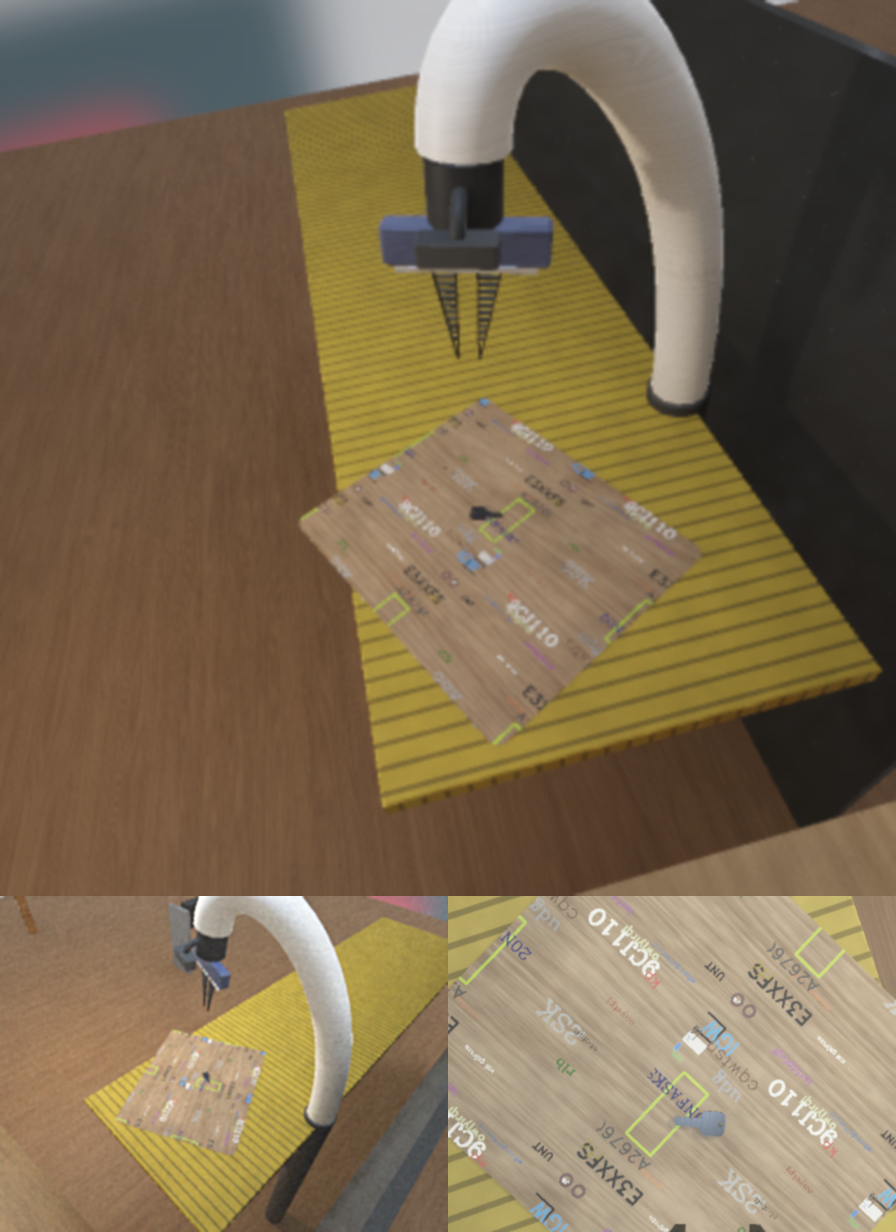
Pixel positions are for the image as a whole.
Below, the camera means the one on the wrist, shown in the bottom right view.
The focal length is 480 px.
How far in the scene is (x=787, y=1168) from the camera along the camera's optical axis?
1.328ft

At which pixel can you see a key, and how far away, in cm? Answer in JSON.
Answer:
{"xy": [705, 1123], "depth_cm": 40.4}

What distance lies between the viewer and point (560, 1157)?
0.413 m

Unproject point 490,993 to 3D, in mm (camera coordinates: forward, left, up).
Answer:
(415, 151, 59)

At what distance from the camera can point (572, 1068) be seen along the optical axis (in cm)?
41.2

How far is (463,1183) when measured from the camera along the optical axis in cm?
41.8

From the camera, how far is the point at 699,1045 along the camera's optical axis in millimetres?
408

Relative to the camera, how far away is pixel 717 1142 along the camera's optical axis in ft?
1.337

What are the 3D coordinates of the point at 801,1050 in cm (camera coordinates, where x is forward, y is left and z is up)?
(40.4, -11.2, 1.2)

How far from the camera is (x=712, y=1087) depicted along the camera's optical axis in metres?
0.407

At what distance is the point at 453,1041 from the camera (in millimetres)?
417
